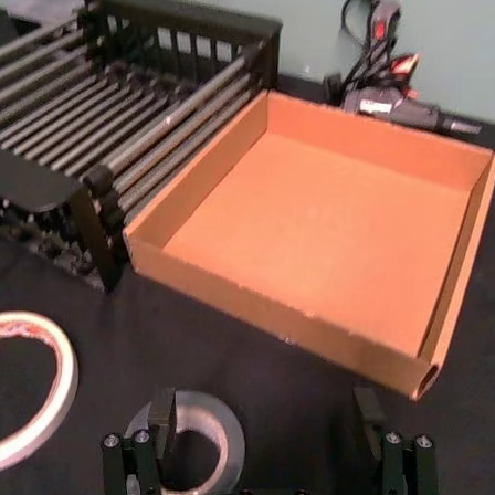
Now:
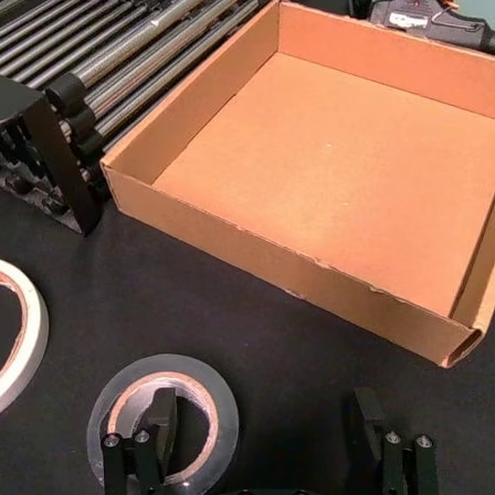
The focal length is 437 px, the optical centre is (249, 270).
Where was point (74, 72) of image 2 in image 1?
[103, 162]
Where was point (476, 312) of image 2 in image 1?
[434, 350]
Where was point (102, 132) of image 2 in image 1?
[124, 207]
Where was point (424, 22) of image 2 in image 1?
[389, 108]
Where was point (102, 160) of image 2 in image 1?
[124, 231]
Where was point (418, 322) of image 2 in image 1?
[388, 359]
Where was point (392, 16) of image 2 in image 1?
[363, 101]
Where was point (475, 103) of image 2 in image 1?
[434, 174]
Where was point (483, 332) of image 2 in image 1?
[439, 366]
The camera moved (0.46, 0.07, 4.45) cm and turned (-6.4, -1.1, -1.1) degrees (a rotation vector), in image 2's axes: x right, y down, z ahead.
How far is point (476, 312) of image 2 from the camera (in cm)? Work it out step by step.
Same point in image 1: (434, 350)
Lens distortion: small
Corrected for the turn = (434, 350) rotated by (6.4, 1.1, 1.1) degrees = (440, 304)
Parallax in x = 440 - 476 = -36 px
Pixels from centre = 440 - 249 = 191 px
Depth = (focal length * move right - pixels from centre * move ahead) / parallax = (437 * 0.46 - 191 * 4.45) / (-36) = (201.02 - 849.95) / (-36) = -648.93 / (-36) = 18.0 cm
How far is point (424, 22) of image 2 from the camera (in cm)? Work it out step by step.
Same point in image 1: (389, 108)
Lens distortion: small
Corrected for the turn = (389, 108) rotated by (6.4, 1.1, 1.1) degrees = (409, 52)
Parallax in y = 52 - 22 = 30 px
Pixels from centre = 52 - 270 = -218 px
Depth = (focal length * move down - pixels from centre * move ahead) / parallax = (437 * 0.07 - (-218) * 4.45) / 30 = (30.59 - (-970.1)) / 30 = 1000.69 / 30 = 33.4 cm
